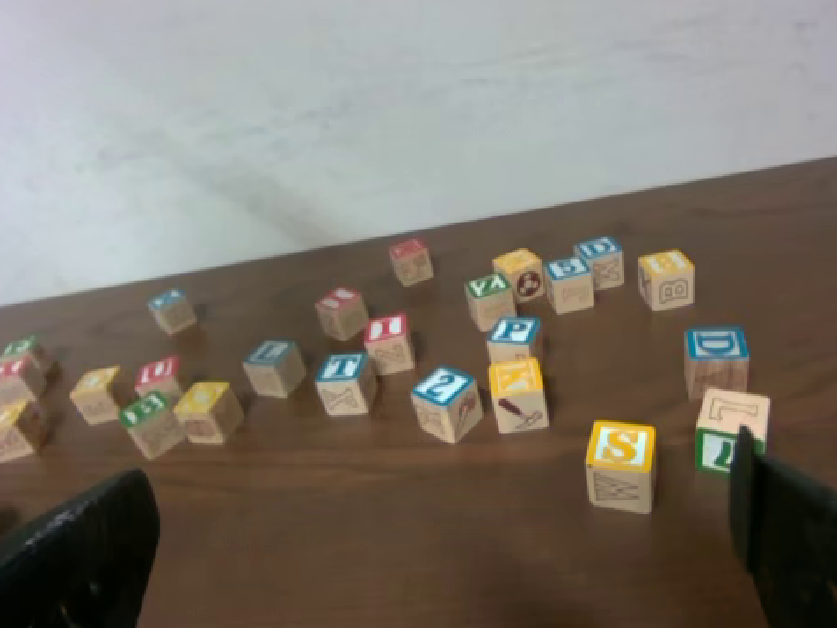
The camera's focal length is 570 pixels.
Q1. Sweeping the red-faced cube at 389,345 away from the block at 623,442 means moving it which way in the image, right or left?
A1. Left.

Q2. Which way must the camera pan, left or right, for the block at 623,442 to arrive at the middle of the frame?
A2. Right.

